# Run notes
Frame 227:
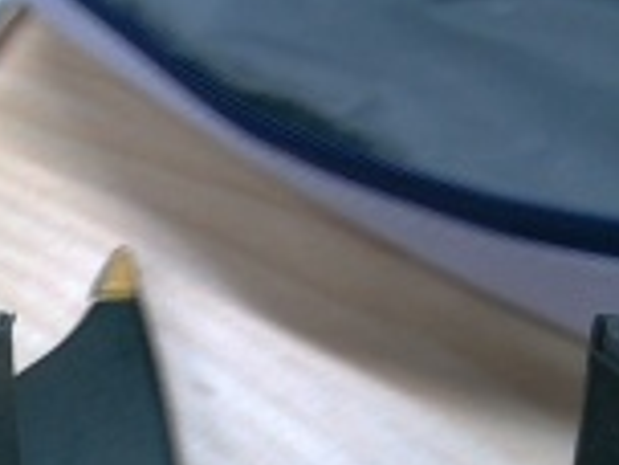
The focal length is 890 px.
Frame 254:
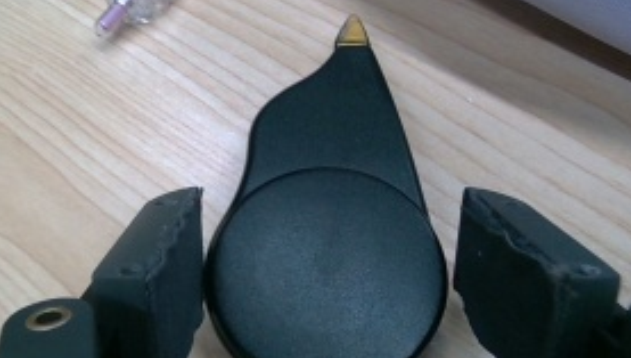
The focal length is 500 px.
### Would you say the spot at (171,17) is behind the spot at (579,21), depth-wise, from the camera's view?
yes

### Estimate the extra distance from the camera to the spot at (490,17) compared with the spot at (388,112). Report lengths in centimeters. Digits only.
4.7

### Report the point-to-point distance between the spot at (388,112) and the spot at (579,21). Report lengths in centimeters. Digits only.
6.0

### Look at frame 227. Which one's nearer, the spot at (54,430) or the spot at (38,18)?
spot at (54,430)

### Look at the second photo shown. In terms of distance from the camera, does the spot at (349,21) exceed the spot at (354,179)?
yes

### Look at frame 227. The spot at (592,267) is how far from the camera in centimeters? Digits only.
13.8

